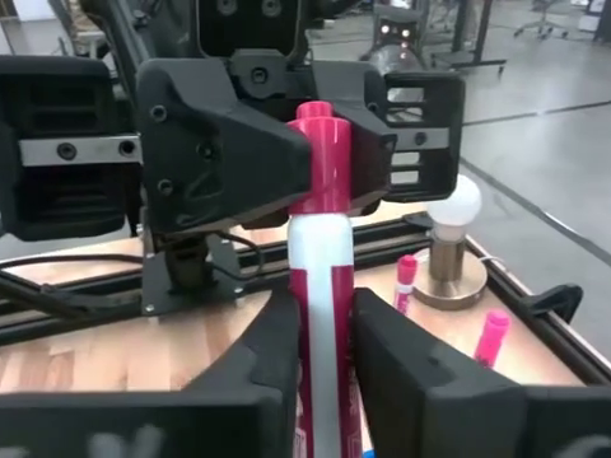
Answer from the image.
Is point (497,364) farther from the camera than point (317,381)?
yes

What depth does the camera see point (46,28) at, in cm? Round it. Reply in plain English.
It's about 432 centimeters away.

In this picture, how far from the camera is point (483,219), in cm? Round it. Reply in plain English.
Depth: 221 centimeters.

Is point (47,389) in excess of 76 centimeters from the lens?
no

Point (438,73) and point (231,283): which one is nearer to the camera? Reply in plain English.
Going with point (438,73).

